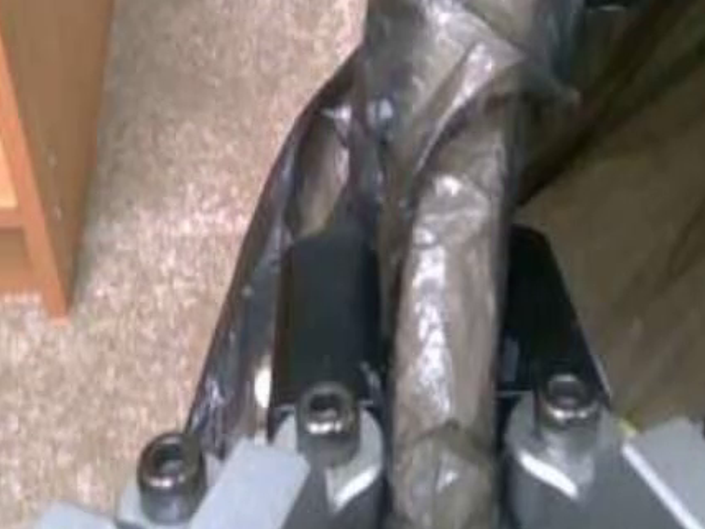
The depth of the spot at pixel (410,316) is 110 mm.
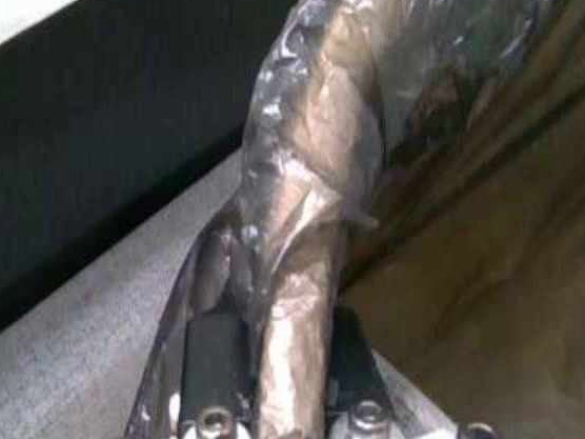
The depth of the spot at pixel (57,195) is 263 mm.
